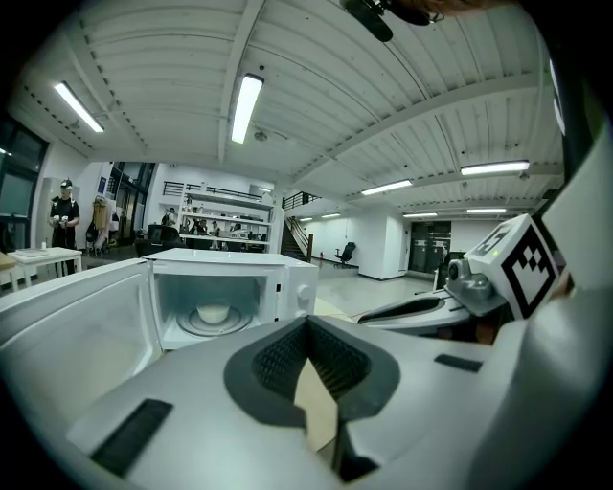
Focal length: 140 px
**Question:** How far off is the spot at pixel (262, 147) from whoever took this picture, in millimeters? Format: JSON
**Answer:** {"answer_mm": 2565}

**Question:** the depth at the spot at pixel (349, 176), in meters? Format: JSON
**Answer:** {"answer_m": 3.551}

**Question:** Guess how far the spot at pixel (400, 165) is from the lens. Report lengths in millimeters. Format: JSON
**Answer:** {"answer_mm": 2546}

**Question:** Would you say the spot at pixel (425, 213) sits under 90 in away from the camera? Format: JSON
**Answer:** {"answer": false}

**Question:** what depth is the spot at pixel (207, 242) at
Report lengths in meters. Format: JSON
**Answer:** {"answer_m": 2.995}

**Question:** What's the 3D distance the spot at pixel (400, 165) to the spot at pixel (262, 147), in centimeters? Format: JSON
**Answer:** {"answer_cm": 293.5}

